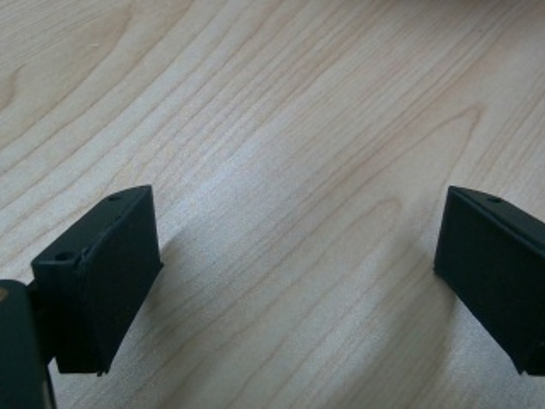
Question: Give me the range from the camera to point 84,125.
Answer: 0.122 m

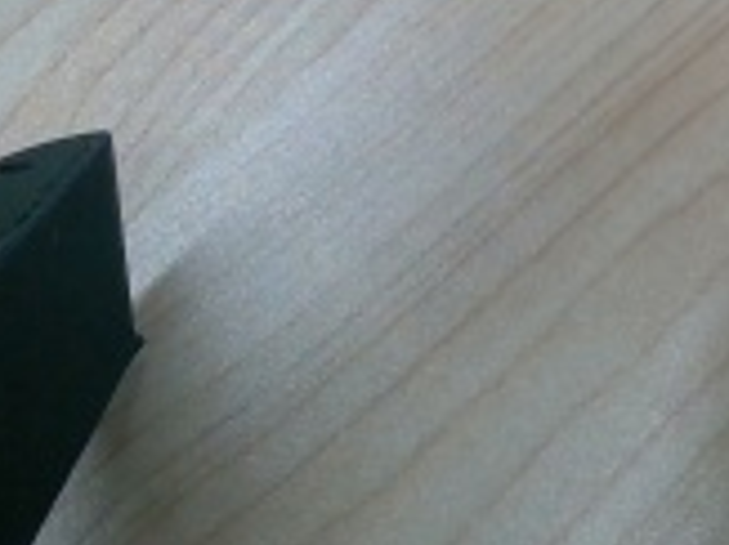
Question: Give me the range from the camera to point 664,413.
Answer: 0.100 m

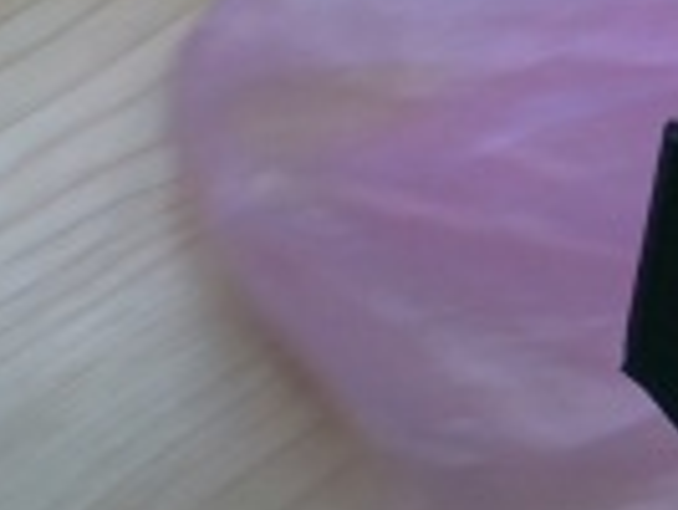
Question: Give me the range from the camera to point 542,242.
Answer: 0.172 m

